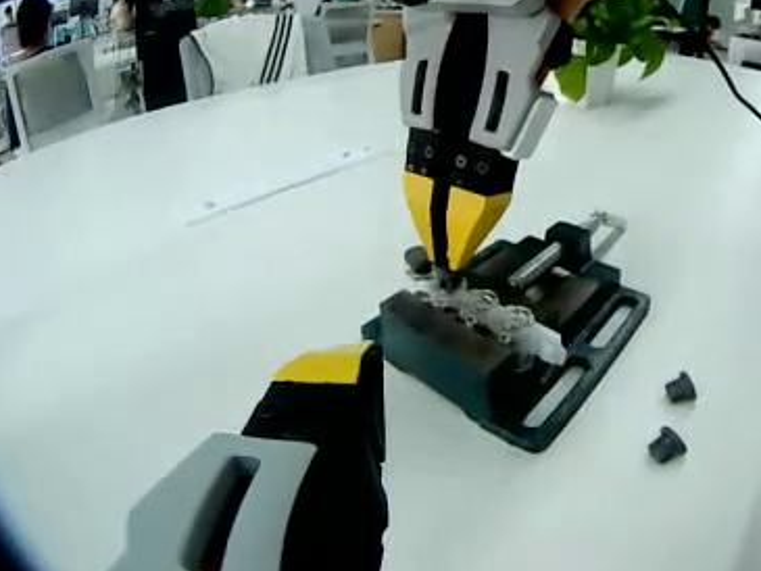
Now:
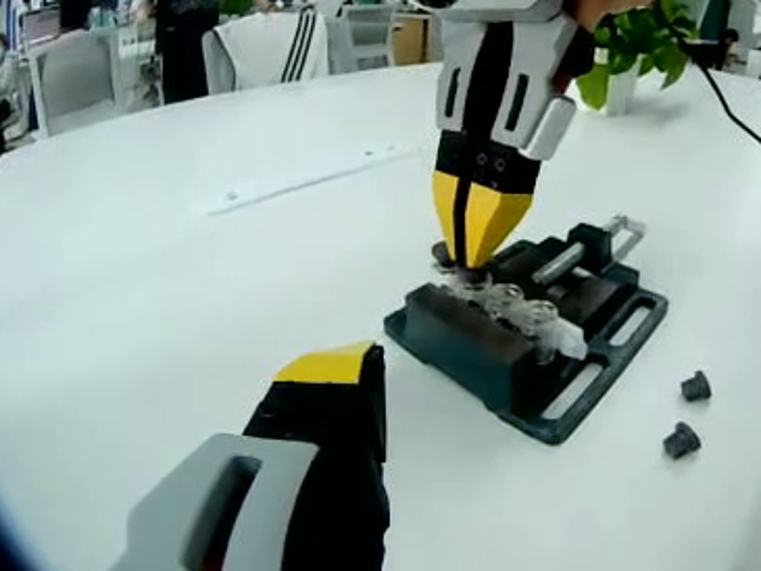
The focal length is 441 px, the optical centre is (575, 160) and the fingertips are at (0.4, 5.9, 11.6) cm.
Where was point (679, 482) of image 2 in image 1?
[665, 487]
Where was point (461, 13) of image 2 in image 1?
[437, 6]
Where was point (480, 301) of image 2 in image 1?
[456, 307]
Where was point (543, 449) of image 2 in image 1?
[525, 457]
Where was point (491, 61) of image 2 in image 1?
[463, 54]
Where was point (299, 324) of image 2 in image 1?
[278, 333]
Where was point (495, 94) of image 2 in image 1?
[471, 91]
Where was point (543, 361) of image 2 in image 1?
[521, 367]
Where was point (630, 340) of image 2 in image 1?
[612, 341]
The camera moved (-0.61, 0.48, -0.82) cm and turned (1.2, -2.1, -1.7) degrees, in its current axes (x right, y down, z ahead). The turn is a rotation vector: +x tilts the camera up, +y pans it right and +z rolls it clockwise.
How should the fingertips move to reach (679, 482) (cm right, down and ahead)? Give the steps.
Match in image 1: (665, 487)
Lens distortion: too large to triangulate
Depth ~ 16.9 cm
Right of the camera ~ 5.1 cm
Down from the camera ~ 15.8 cm
Offset = (right, down, depth) - fingertips = (5.1, 15.8, 16.9) - (0.4, 5.9, 11.6) = (4.7, 9.9, 5.3) cm
Between the fingers? no
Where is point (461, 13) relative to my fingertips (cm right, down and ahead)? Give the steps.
Match in image 1: (437, 6)
Lens distortion: too large to triangulate
Depth ~ 20.5 cm
Right of the camera ~ -5.6 cm
Down from the camera ~ -7.3 cm
Offset = (right, down, depth) - fingertips = (-5.6, -7.3, 20.5) - (0.4, 5.9, 11.6) = (-6.0, -13.2, 8.9) cm
Between the fingers? no
